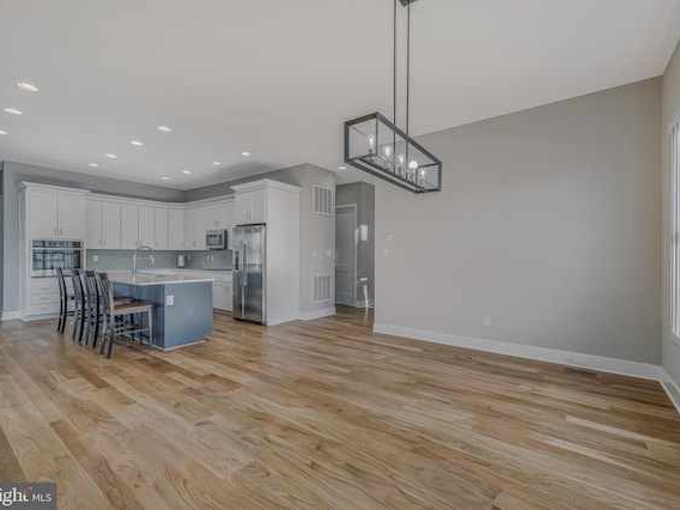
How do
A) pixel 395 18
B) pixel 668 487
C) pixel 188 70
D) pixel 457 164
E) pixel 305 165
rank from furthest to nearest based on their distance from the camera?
pixel 305 165
pixel 457 164
pixel 188 70
pixel 395 18
pixel 668 487

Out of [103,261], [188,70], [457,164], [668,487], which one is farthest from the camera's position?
[103,261]

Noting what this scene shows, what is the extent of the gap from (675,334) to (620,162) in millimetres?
1754

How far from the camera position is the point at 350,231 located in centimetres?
790

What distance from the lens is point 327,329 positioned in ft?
17.6

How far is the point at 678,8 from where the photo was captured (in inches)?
86.0

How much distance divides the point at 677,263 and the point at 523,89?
2.18 metres

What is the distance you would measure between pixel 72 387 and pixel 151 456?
168 cm

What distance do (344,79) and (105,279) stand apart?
3631 millimetres

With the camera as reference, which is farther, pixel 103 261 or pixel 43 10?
pixel 103 261

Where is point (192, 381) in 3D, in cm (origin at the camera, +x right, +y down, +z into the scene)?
(-142, 122, 321)

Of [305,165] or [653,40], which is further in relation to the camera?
[305,165]

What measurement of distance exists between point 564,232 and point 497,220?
738mm

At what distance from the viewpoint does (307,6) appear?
231cm

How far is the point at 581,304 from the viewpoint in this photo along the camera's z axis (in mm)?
3409

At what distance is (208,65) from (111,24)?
724 millimetres

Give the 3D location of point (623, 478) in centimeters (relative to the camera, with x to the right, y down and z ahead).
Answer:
(159, 125, 172)

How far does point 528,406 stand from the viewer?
2569mm

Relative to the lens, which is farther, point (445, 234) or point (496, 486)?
point (445, 234)

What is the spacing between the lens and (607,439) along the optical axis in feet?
6.82

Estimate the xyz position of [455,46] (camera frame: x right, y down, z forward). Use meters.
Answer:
(0.98, -1.76, 2.67)

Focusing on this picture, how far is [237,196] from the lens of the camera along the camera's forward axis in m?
6.23

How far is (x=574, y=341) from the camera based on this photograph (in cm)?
346
